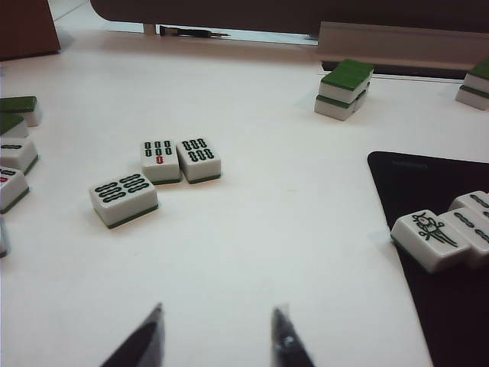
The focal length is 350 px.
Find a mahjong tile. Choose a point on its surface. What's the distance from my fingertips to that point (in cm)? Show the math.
Where the fingertips would meet: pixel (217, 323), depth ≈ 9.5 cm
Mahjong tile: pixel (121, 199), depth ≈ 28.1 cm
Forward = object depth - fingertip depth = 28.1 - 9.5 = 18.6 cm
Right of the fingertips ≈ -9.6 cm
Down from the fingertips ≈ -2.6 cm
Straight-line distance = sqrt(forward^2 + right^2 + down^2) = sqrt(18.6^2 + (-9.6)^2 + (-2.6)^2) = 21.1 cm
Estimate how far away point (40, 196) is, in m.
0.313
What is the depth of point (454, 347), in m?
0.216
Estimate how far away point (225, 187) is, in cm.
33.5
